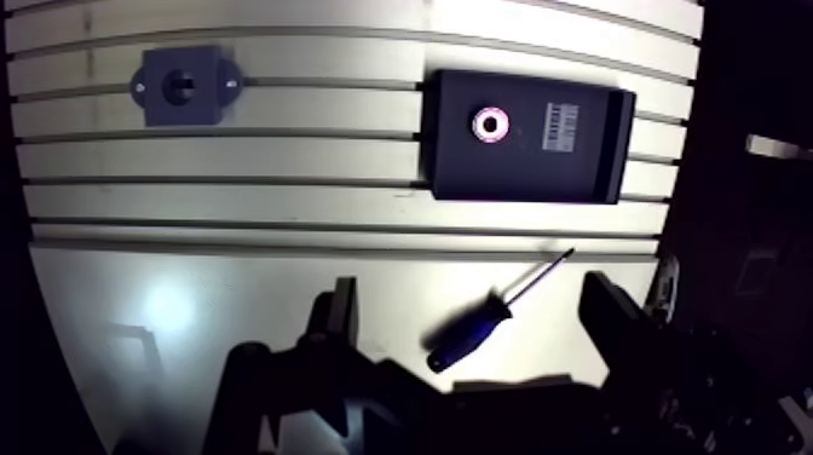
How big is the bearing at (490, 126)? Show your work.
Actual size: about 3.3 cm
Edges: (490, 108), (490, 142)
Size in pixels = 142 - 108 = 34 px
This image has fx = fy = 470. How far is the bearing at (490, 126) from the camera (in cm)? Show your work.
Distance from the camera = focal length * actual size / size in pixels = 470 * 3.3 / 34 = 45.6 cm
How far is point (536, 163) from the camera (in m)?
0.465
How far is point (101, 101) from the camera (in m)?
0.403
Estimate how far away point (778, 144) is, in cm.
152.8
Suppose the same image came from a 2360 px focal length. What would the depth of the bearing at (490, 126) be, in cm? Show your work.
Distance from the camera = focal length * actual size / size in pixels = 2360 * 3.3 / 34 = 229.1 cm
